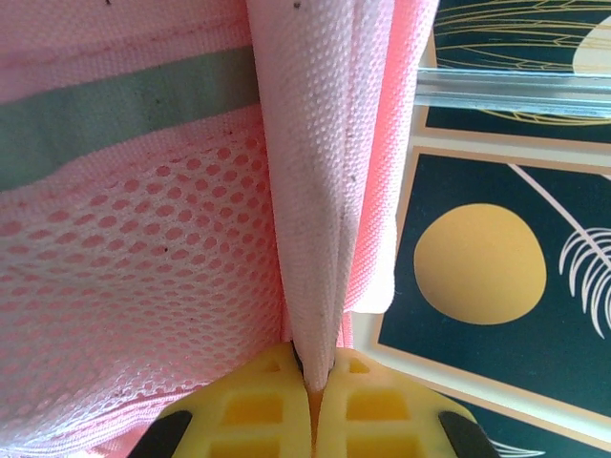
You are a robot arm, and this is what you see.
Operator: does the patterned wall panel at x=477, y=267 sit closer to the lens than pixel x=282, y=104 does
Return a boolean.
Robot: False
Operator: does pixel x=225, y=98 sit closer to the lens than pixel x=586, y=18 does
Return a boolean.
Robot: True
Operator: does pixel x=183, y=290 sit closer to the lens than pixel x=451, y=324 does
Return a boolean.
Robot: True
